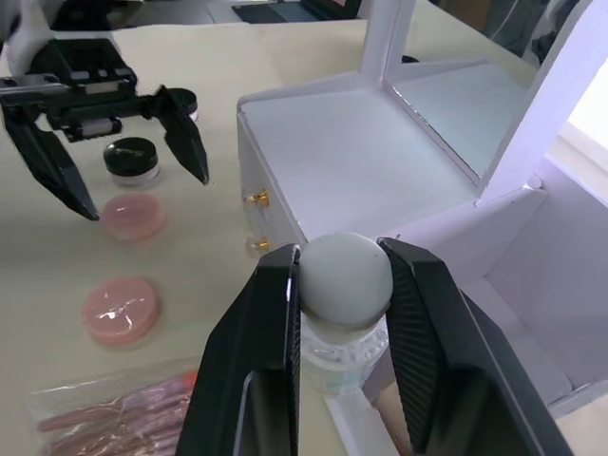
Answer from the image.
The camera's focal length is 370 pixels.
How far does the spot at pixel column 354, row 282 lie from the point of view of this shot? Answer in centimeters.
8.4 cm
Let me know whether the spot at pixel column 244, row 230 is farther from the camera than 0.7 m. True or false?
false
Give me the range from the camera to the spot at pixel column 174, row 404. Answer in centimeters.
25.8 cm
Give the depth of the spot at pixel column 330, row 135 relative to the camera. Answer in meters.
0.280 m
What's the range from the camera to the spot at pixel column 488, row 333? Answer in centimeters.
6.2 cm
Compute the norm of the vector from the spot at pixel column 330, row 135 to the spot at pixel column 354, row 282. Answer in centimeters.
21.1 cm
